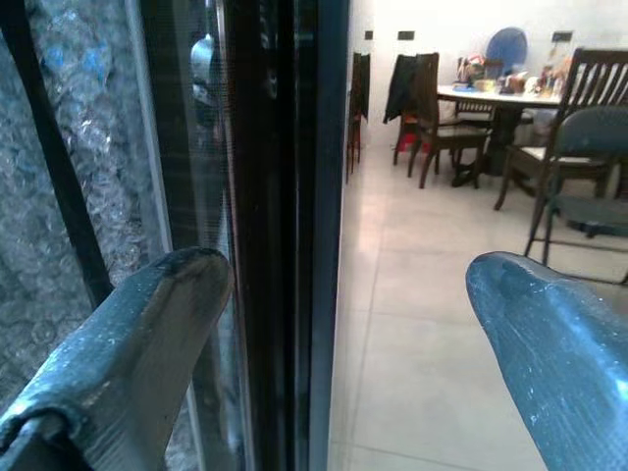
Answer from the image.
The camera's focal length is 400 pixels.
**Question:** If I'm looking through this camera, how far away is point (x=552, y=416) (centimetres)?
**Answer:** approx. 6.8 centimetres

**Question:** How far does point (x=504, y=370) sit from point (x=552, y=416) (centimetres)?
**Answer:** approx. 1.6 centimetres

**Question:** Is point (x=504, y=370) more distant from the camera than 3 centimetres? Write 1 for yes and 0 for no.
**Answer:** 1

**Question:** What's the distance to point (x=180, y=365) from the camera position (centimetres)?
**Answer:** approx. 7.3 centimetres

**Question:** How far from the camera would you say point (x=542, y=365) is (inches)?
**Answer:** approx. 2.8 inches

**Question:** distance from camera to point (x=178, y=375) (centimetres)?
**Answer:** approx. 7.2 centimetres

